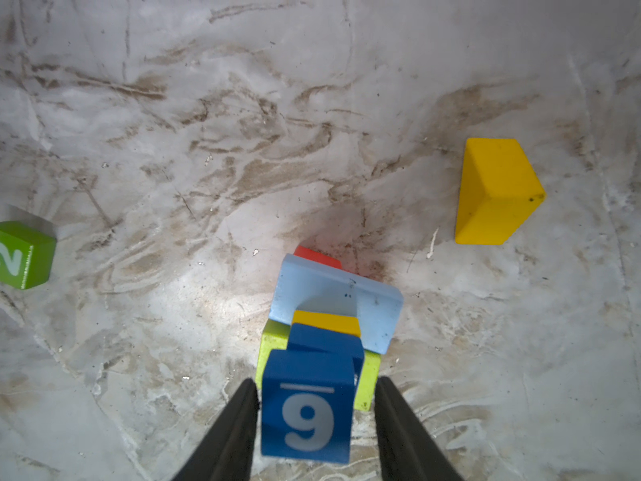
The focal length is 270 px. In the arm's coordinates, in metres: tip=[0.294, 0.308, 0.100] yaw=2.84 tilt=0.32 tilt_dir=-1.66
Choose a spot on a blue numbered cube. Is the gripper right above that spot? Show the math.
Blue numbered cube: pixel (309, 412)
Where the gripper would land: (313, 392)
Error right in the image ≈ -0.001 m
Error up in the image ≈ 0.000 m
Image right, in the arm's axes = (cos(yaw), sin(yaw)) = (cos(2.84), sin(2.84)) = (-0.955, 0.297)
Image up, in the arm's axes = (-sin(yaw), cos(yaw)) = (-0.297, -0.955)
Move = error right × image right + error up × image up = -0.001 × (-0.955, 0.297) + 0.000 × (-0.297, -0.955) = (0.001, 0.000) m
Goal = tip + move = (0.294, 0.308) + (0.001, 0.000) = (0.295, 0.308) m
Distance to move = √(0.001² + 0.000²) = 0.001 m
Lined up (within 0.02 m)? 0.001 < 0.02, so yes
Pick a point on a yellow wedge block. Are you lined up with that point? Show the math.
Yellow wedge block: pixel (496, 191)
Where the gripper would land: (313, 392)
Error right in the image ≈ 0.087 m
Error up in the image ≈ 0.065 m
Image right, in the arm's axes = (cos(yaw), sin(yaw)) = (cos(2.84), sin(2.84)) = (-0.955, 0.297)
Image up, in the arm's axes = (-sin(yaw), cos(yaw)) = (-0.297, -0.955)
Move = error right × image right + error up × image up = 0.087 × (-0.955, 0.297) + 0.065 × (-0.297, -0.955) = (-0.102, -0.036) m
Goal = tip + move = (0.294, 0.308) + (-0.102, -0.036) = (0.192, 0.272) m
Distance to move = √((-0.102)² + (-0.036)²) = 0.108 m
Lined up (within 0.02 m)? 0.108 ≥ 0.02, so no
